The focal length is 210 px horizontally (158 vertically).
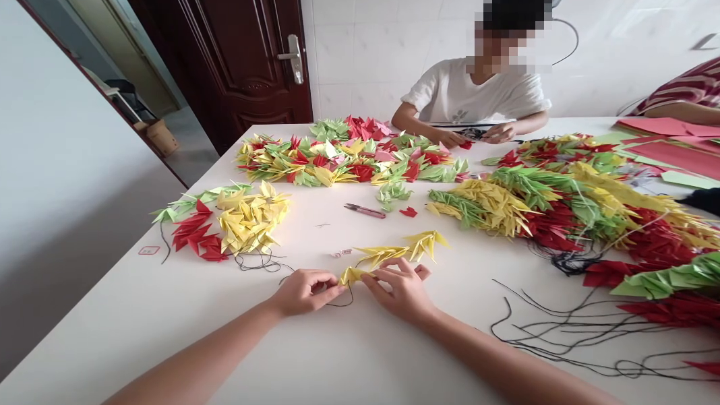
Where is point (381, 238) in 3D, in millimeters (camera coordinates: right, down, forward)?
(41, 101, 461)

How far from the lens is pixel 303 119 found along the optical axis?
1.769 meters

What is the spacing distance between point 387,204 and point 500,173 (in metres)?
0.260

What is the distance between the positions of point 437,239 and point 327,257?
0.220 metres

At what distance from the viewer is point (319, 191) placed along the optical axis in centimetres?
57.9

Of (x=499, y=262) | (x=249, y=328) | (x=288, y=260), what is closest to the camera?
(x=249, y=328)

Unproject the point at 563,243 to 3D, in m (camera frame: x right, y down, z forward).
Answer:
(0.374, 0.102, 0.463)

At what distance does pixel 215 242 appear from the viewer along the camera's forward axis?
1.318ft

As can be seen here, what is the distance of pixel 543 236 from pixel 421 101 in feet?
2.654

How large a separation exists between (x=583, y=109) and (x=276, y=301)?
264.8cm

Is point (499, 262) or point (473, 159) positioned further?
point (473, 159)

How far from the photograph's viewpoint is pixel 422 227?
501mm

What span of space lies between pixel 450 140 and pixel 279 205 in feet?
2.150

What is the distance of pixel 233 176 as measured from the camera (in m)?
0.631

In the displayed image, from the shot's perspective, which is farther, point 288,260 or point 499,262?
point 499,262

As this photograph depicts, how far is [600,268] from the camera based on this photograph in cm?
44.8

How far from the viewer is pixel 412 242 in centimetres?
44.0

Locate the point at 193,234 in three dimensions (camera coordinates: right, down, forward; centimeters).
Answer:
(-35.3, 9.1, 40.3)

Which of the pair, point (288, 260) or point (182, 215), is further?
point (182, 215)

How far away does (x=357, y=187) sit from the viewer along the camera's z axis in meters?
0.603

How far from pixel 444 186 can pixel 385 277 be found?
376 millimetres

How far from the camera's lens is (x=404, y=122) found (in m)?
0.933

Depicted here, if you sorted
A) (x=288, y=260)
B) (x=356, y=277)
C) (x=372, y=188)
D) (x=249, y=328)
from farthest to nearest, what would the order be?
(x=372, y=188)
(x=288, y=260)
(x=356, y=277)
(x=249, y=328)
